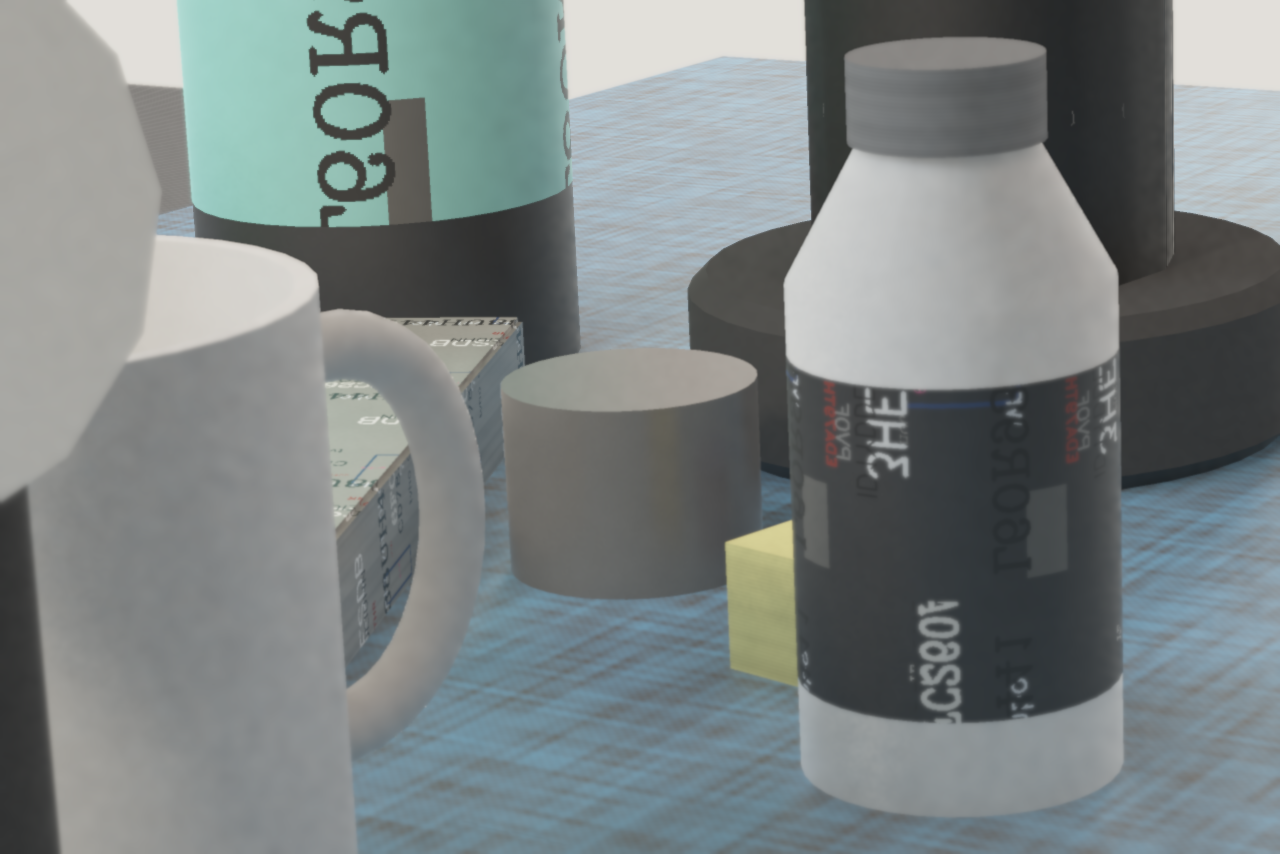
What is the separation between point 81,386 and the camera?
1.112 feet

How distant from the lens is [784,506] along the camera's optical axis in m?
0.711

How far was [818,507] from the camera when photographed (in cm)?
54.4

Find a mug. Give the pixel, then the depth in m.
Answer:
(237, 568), 0.456 m

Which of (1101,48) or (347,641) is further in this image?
(1101,48)

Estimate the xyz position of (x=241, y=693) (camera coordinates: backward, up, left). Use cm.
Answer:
(-46.0, -3.4, 5.1)

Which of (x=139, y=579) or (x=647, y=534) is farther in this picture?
(x=647, y=534)

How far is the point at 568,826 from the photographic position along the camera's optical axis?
0.548 m

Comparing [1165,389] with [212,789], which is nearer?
[212,789]

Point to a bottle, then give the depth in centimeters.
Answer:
(955,450), 52.9 centimeters

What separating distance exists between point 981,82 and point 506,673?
15.0 cm

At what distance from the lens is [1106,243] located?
725 millimetres

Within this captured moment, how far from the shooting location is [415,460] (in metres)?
0.530

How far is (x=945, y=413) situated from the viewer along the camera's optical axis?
528 mm

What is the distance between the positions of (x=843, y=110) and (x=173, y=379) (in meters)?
0.308

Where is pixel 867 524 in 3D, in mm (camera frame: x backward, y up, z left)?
(-537, -14, -34)

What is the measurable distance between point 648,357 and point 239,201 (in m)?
0.155

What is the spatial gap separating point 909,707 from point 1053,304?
6.5cm

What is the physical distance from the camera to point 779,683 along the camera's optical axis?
0.608m
